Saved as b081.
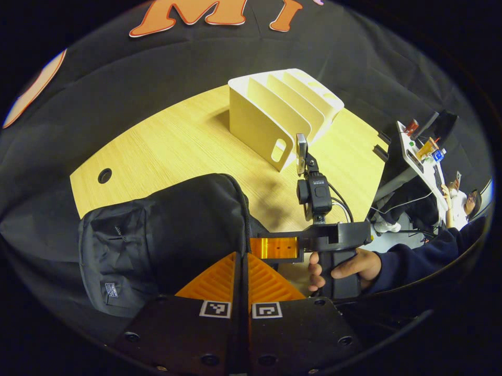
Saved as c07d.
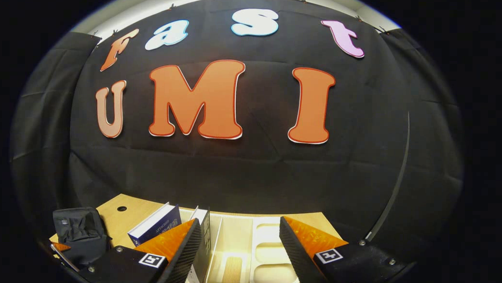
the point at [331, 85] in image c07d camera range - 49.8 cm.
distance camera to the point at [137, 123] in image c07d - 52.2 cm.
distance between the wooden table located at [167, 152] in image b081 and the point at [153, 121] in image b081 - 22.1 cm.
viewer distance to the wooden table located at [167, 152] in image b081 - 47.8 cm.
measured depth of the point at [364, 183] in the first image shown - 48.5 cm.
